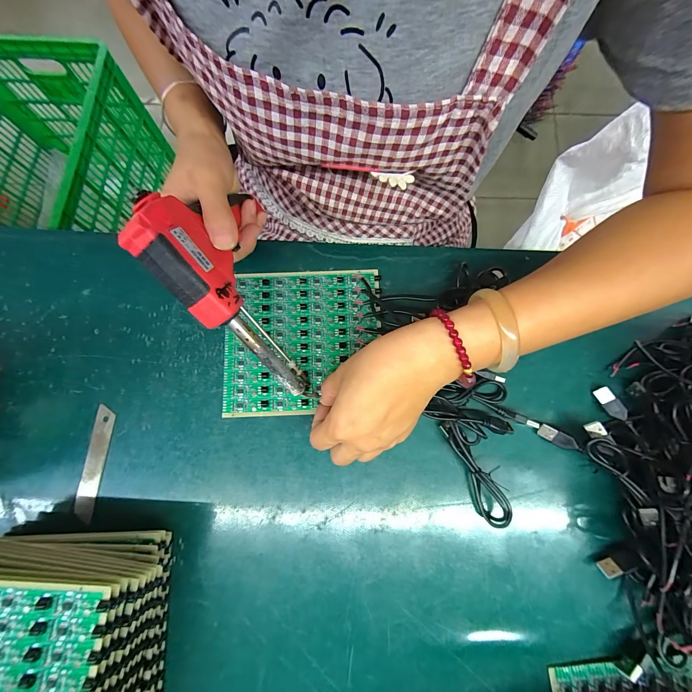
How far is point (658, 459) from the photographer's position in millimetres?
251

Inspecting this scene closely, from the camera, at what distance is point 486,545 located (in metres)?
0.26

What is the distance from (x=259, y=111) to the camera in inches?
7.97

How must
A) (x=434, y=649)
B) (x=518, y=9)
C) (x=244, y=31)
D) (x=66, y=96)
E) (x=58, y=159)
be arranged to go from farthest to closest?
(x=58, y=159) → (x=66, y=96) → (x=434, y=649) → (x=244, y=31) → (x=518, y=9)

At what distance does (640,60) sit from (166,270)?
1.011 feet

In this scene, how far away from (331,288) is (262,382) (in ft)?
0.38

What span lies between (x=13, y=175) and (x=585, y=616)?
1677 millimetres

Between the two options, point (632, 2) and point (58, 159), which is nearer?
point (632, 2)

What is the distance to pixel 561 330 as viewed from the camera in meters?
0.20

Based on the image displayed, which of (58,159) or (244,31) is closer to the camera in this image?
(244,31)

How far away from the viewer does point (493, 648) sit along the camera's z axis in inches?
9.85

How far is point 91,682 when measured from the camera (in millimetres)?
179

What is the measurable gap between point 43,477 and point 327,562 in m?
0.27

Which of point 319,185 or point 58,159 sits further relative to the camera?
point 58,159

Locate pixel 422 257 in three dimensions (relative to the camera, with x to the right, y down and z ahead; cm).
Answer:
(7.9, -9.2, 30.9)

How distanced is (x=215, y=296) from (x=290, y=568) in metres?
0.24

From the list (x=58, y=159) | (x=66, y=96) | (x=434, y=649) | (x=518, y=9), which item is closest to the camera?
(x=518, y=9)

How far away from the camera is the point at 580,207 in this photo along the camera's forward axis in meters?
0.46

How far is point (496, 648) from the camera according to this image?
250 millimetres

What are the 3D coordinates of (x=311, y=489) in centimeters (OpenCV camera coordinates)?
(-3.2, 13.0, 27.1)

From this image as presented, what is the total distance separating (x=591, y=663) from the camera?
0.25 metres

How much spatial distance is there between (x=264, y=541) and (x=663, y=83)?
0.42 meters

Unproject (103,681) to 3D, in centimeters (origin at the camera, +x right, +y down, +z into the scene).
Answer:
(-15.0, 20.7, 18.4)
